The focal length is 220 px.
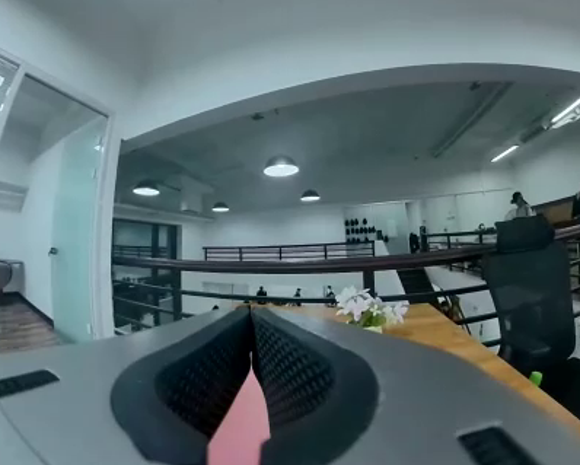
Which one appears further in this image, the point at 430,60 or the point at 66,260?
the point at 66,260

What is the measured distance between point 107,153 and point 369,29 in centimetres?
256.0

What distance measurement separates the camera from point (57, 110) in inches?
45.91

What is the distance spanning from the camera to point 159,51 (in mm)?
1736

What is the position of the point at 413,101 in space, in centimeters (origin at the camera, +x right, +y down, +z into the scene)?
(246.9, -241.0, 360.0)

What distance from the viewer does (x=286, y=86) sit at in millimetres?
1392

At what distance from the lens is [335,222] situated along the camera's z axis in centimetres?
750.6

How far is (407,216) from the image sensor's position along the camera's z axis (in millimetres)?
7389

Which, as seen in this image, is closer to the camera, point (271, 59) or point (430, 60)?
point (430, 60)

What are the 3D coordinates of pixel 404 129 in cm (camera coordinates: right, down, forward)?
(275.3, -231.2, 461.7)

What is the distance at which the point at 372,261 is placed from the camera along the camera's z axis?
1.287 m

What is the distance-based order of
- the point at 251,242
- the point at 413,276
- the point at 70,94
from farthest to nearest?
1. the point at 251,242
2. the point at 413,276
3. the point at 70,94

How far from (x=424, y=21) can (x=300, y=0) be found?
1.103 metres

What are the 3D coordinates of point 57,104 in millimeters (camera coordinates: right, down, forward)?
(-2082, -1106, 1104)

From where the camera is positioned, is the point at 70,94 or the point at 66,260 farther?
the point at 66,260

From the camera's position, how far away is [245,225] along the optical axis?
795.9 cm

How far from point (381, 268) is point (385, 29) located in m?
1.730

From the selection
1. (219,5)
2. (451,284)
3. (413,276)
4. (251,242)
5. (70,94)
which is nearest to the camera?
(70,94)

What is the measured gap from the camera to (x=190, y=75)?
1.617 meters

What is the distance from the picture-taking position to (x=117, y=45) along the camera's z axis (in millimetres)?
1435

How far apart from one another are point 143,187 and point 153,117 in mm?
2563

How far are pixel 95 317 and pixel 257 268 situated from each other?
5.189 ft

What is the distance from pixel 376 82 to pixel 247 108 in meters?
1.025
